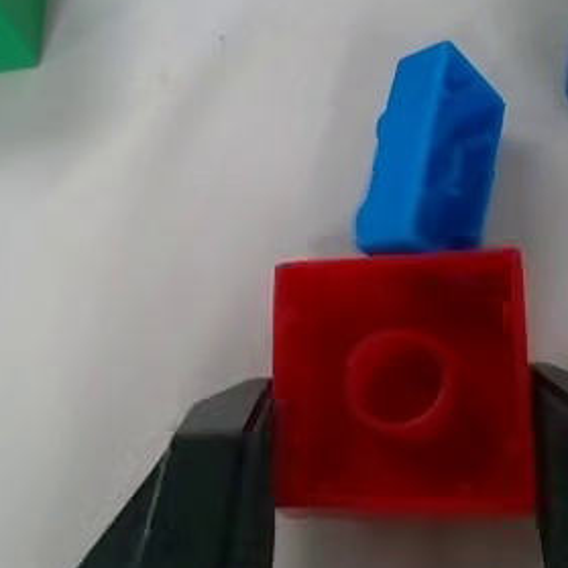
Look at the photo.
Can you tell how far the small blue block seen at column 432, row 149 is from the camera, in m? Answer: roughly 0.110 metres
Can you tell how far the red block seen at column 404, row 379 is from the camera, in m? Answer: roughly 0.094 metres
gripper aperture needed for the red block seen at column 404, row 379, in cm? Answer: roughly 3.0 centimetres
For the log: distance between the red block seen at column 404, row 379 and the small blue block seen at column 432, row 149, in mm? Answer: roughly 34 millimetres
